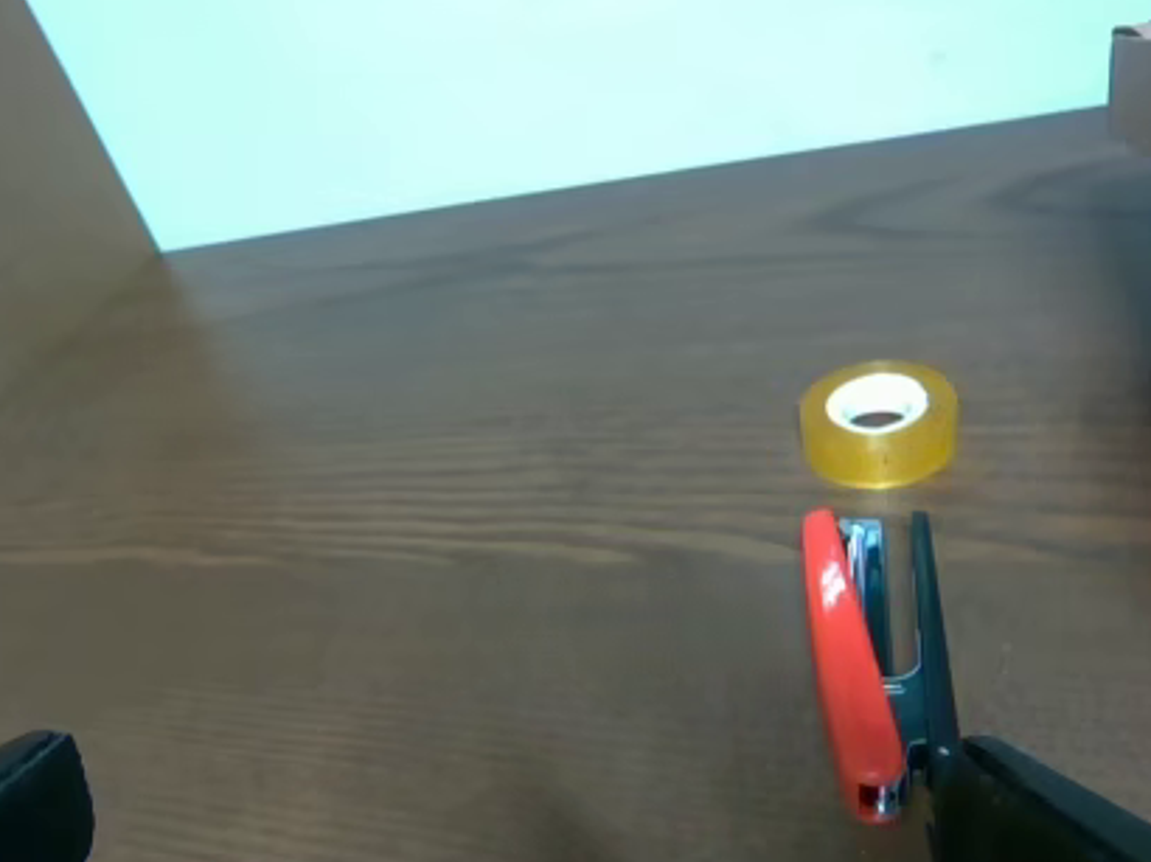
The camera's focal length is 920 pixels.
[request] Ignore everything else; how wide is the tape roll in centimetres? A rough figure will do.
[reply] I'd say 5 centimeters.
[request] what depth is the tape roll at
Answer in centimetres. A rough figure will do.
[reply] About 34 centimeters.
